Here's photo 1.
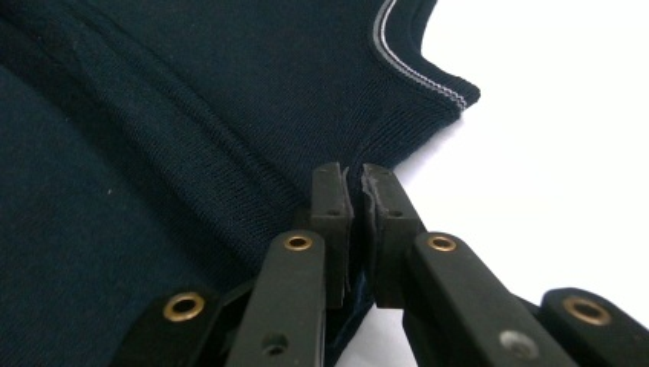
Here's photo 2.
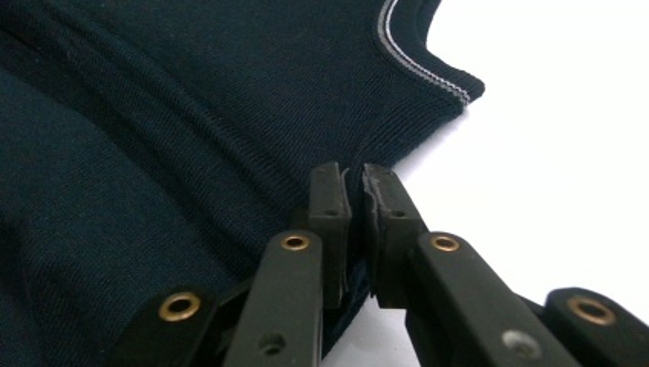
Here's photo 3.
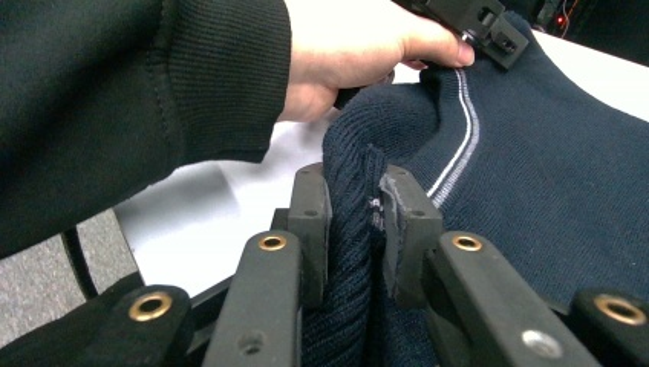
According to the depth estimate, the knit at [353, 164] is 11.5 cm from the camera.
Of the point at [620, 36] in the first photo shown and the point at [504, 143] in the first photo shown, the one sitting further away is the point at [620, 36] in the first photo shown.
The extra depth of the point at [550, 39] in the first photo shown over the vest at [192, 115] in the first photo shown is 6.0 cm.
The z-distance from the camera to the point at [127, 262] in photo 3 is 92.4 cm.
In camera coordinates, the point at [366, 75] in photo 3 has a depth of 18.5 cm.
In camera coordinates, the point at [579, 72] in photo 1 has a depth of 20.8 cm.
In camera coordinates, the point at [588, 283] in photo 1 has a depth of 12.9 cm.
